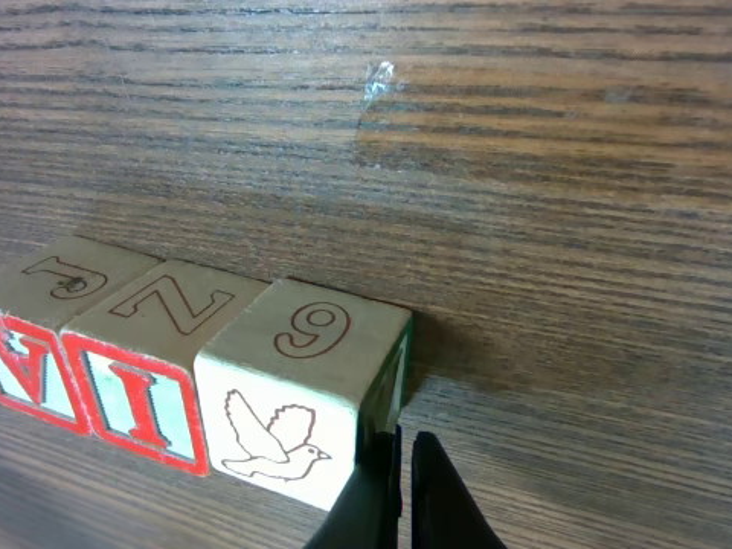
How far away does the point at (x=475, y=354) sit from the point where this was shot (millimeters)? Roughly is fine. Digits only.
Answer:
98
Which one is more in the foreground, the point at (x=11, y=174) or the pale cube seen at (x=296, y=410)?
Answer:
pale cube seen at (x=296, y=410)
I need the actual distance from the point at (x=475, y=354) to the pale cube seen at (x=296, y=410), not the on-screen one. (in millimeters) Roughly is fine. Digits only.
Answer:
38
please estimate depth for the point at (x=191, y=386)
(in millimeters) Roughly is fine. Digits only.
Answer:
87
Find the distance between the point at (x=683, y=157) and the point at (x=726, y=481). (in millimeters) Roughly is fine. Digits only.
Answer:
65
